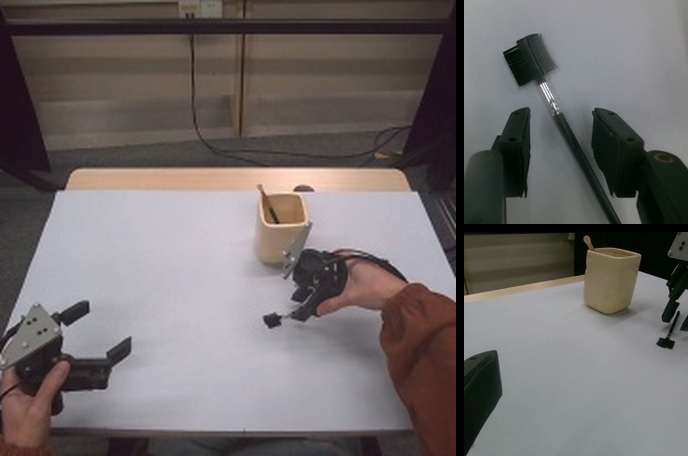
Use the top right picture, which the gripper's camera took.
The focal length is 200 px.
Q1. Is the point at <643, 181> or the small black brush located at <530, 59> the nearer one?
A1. The point at <643, 181>.

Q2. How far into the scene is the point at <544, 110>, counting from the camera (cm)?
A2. Around 12.1 cm.

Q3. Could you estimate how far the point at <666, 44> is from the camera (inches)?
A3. Around 5.0 in.

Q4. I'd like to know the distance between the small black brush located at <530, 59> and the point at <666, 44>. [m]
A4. Around 0.080 m.

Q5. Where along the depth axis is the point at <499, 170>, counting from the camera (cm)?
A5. Around 5.8 cm.

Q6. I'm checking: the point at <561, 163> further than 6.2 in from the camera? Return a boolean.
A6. False

